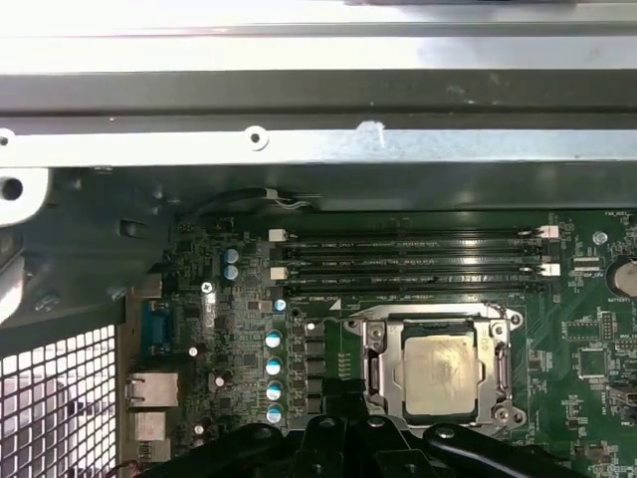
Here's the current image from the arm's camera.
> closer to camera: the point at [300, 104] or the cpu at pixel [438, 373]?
point at [300, 104]
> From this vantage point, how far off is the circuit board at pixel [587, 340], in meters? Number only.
0.226
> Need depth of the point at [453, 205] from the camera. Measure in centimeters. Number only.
22.0
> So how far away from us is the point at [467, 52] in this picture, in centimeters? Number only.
25.6
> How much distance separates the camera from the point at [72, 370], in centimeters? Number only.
15.3
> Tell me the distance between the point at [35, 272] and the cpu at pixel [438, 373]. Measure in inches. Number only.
7.6
